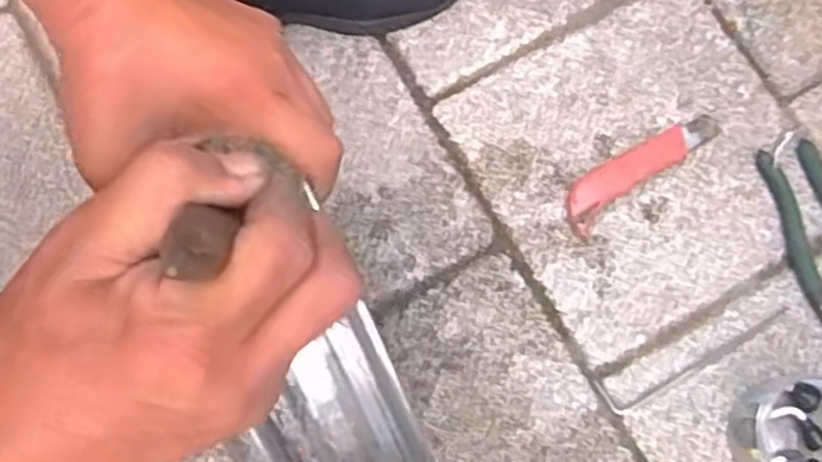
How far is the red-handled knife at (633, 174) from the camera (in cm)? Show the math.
Edge pixels: (569, 225), (709, 115)
True size across the line of sight ≈ 13.8 cm
Size in the image = √((709 - 569)² + (225 - 115)²) = 178 px
Focal length ≈ 840 px
Distance = focal length × true size / size in the image = 840 × 13.8 / 178 = 65.1 cm
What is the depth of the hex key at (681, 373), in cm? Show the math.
Edge pixels: (595, 388), (786, 311)
True size across the line of sight ≈ 15.2 cm
Size in the image = √((786 - 595)² + (388 - 311)²) = 206 px
Distance = focal length × true size / size in the image = 840 × 15.2 / 206 = 62.0 cm
